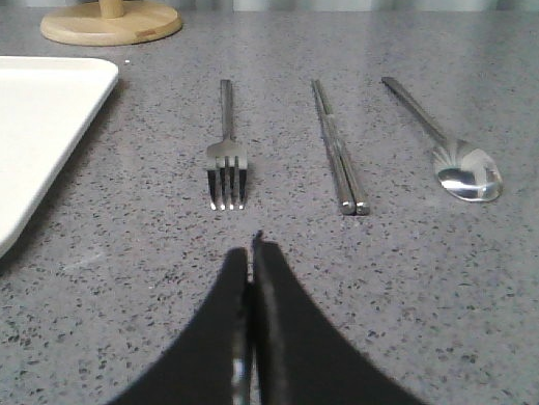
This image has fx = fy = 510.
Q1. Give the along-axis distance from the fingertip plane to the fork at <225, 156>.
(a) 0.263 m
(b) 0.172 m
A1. (b) 0.172 m

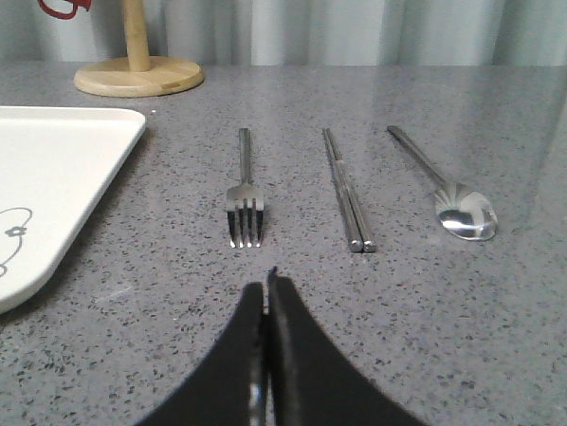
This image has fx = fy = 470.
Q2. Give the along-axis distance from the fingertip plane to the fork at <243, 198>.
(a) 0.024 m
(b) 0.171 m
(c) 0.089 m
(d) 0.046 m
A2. (b) 0.171 m

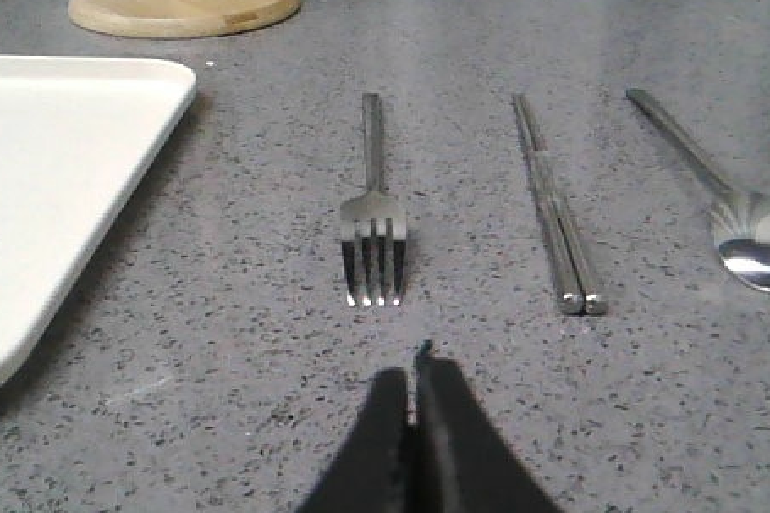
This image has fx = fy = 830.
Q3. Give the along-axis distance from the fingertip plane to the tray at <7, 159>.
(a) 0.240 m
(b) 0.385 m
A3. (a) 0.240 m

